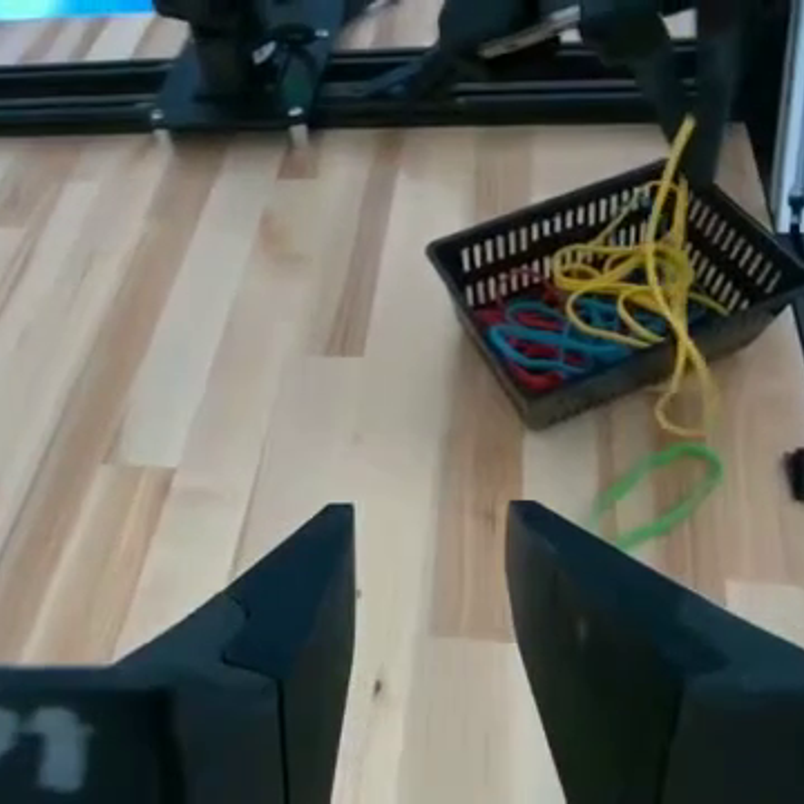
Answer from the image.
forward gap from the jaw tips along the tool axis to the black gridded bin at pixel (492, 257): 300 mm
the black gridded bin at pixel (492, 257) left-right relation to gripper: right
